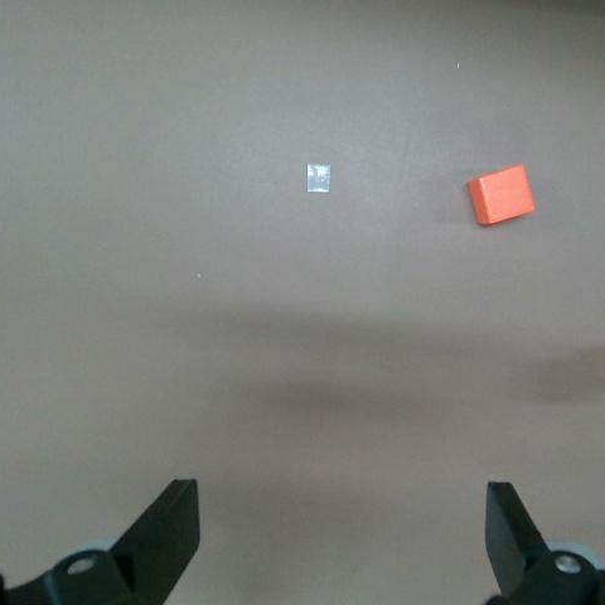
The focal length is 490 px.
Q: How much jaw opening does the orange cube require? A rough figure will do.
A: 6 centimetres
